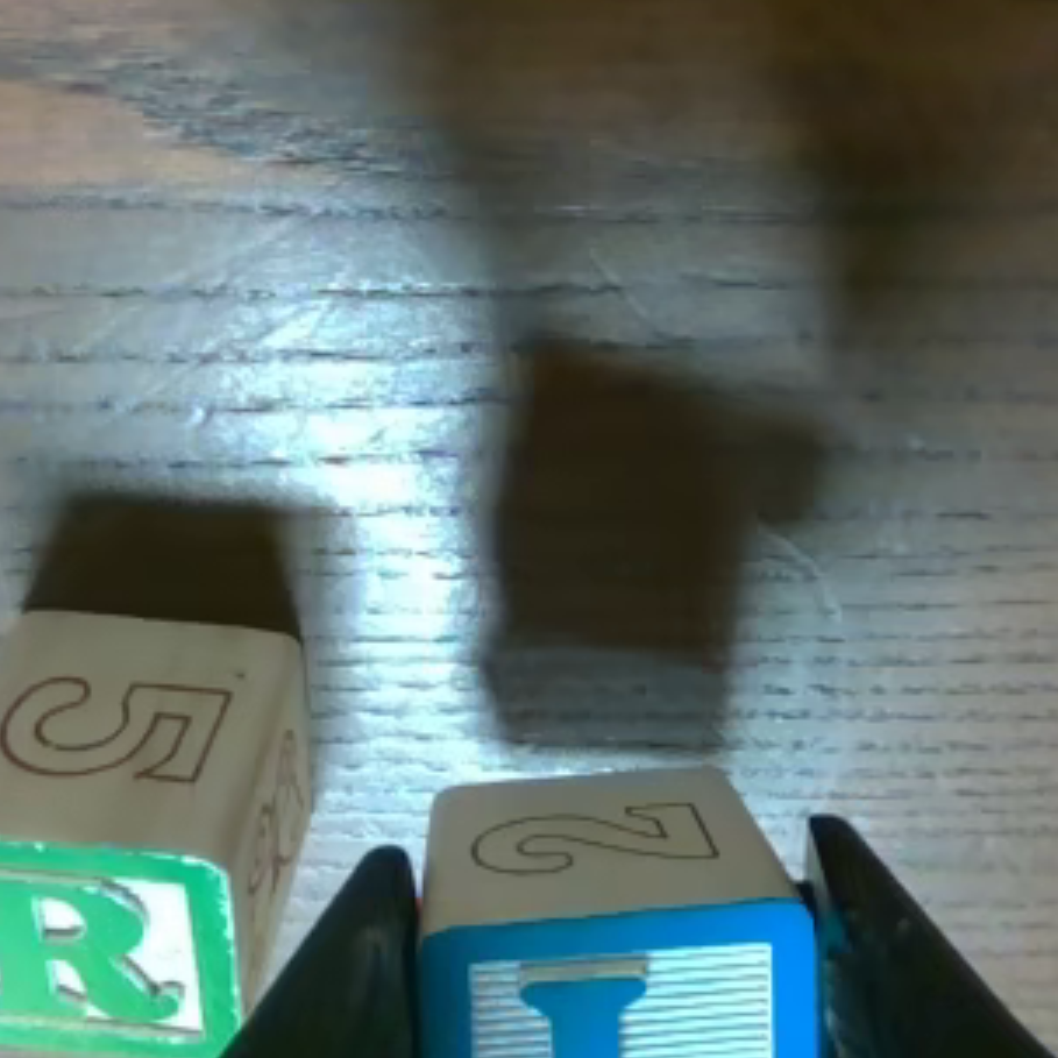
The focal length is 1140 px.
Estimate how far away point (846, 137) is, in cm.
9.1
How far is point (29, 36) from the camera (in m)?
0.088
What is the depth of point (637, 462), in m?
0.107
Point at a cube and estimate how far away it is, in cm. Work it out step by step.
Pixel: (616, 934)
Endpoints: (420, 958), (815, 958)
Apparent size = 815 - 420 = 395 px
Physical size: about 2.8 cm
Depth = focal length * physical size / apparent size = 1140 * 2.8 / 395 = 8.1 cm
